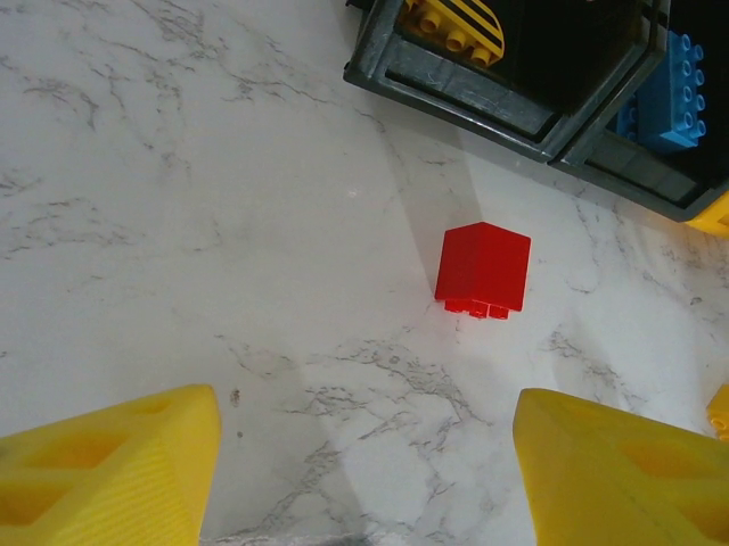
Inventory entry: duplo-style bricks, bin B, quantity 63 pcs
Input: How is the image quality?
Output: Slightly soft and grainy, but clear enough.
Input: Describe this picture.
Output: A gripper with yellow fingers is over a white marble-patterned surface where a red toy brick lies near black bins of colored bricks.
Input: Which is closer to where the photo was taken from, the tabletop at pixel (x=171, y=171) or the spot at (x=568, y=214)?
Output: The tabletop at pixel (x=171, y=171).
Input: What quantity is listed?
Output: 63 pcs
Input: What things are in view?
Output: A red toy brick, black bins holding yellow and blue bricks, more yellow pieces at the right edge, and two yellow gripper fingers over a marble-patterned surface.
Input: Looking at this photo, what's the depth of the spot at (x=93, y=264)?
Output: 17.3 cm.
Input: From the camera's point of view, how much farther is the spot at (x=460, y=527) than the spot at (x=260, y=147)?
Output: 3.1 cm.
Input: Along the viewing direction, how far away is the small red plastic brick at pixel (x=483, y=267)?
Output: 21.2 cm.
